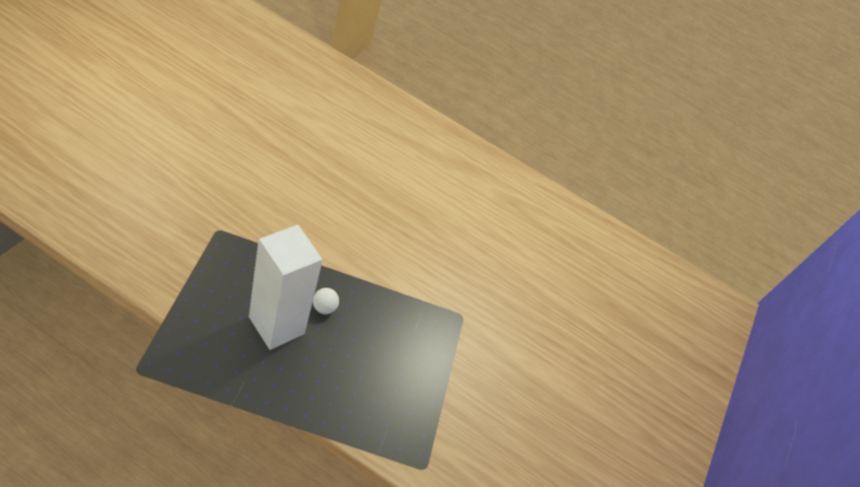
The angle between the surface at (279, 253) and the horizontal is 0 deg.
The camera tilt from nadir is 41 deg.
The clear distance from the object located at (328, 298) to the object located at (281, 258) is 3 centimeters.
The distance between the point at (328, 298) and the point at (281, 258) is 18 centimeters.
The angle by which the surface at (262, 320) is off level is 90 deg.
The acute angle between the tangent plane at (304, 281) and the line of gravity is 0 deg.
